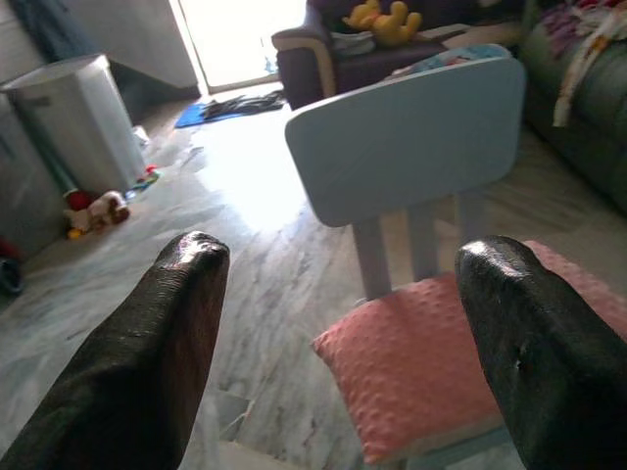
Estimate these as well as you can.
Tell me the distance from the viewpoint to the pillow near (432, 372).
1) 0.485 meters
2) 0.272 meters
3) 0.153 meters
1)
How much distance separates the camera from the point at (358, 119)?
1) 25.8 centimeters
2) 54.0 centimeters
2)
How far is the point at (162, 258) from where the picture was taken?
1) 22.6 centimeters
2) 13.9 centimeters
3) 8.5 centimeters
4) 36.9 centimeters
3)
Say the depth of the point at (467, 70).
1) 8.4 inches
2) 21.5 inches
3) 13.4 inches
2)
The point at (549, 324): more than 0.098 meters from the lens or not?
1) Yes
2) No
2)
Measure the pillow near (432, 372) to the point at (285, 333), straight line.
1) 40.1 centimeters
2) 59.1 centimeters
2)
